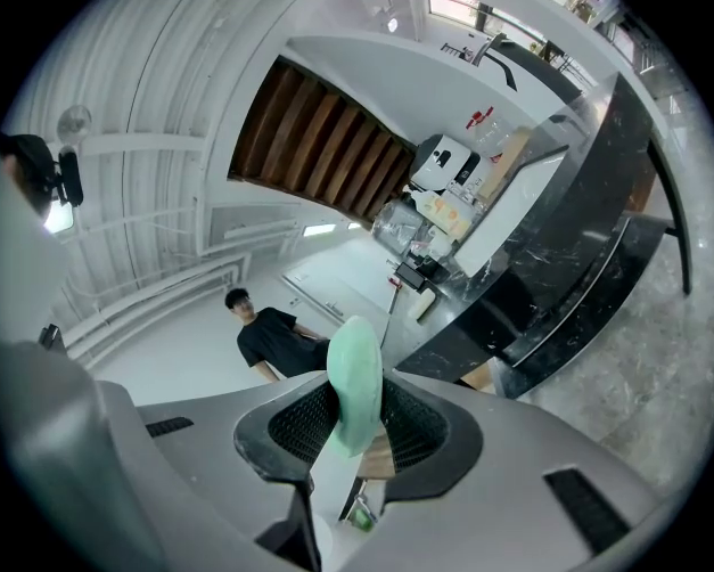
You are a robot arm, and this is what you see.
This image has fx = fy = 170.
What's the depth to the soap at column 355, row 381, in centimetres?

8.4

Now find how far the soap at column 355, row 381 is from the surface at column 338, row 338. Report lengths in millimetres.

25

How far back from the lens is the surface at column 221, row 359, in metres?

1.390

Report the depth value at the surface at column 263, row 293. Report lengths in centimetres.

218.2

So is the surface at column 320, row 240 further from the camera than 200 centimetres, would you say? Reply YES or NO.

YES.

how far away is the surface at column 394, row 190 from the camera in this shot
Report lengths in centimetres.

238.9

